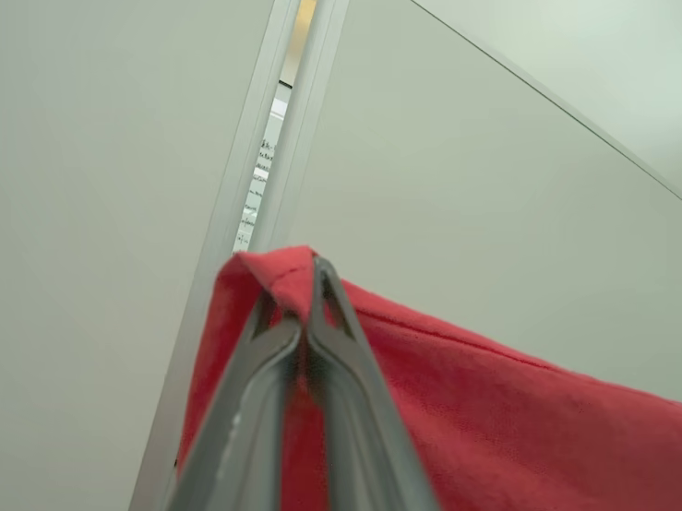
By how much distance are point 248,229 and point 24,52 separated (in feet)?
0.851

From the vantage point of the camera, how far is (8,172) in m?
0.347

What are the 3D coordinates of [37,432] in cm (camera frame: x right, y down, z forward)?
(-25.3, 14.9, 34.7)

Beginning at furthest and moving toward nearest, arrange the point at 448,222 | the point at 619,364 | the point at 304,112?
the point at 619,364 > the point at 448,222 > the point at 304,112

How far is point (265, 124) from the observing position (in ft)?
1.563

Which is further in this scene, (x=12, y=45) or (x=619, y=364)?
(x=619, y=364)

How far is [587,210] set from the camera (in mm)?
753

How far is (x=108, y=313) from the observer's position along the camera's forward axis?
1.259ft

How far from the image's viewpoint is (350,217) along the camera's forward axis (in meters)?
0.517

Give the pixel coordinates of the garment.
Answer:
(569,485)

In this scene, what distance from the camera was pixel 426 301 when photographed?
0.571 m

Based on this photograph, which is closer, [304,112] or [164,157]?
[164,157]

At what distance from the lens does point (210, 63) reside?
1.477 feet

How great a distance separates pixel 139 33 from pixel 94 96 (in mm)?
80

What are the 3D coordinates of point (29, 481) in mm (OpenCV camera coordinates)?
(-257, 189, 341)

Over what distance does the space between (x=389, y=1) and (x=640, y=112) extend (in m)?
0.566

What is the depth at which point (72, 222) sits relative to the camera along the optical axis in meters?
0.373

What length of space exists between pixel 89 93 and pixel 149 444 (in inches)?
12.92
